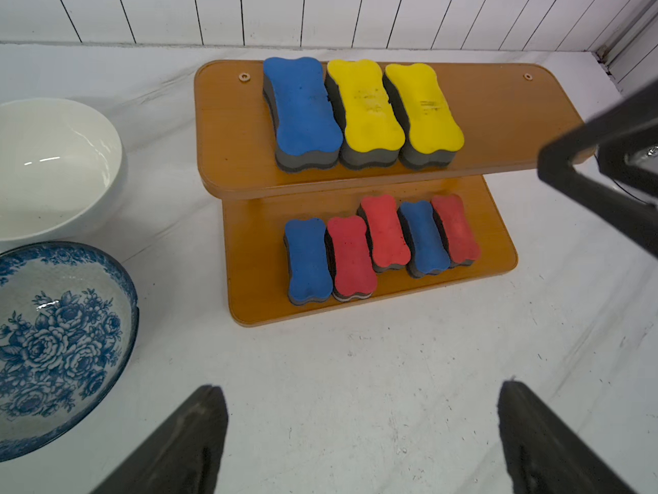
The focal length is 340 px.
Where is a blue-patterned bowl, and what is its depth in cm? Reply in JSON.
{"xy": [16, 348], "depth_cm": 23.7}
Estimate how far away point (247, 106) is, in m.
0.216
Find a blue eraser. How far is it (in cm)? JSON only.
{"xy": [312, 284], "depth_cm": 28.7}
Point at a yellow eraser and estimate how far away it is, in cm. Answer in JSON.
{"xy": [435, 133], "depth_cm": 21.4}
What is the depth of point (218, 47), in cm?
43.1
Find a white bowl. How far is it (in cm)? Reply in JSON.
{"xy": [23, 176], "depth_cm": 28.6}
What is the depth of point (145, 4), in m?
0.396
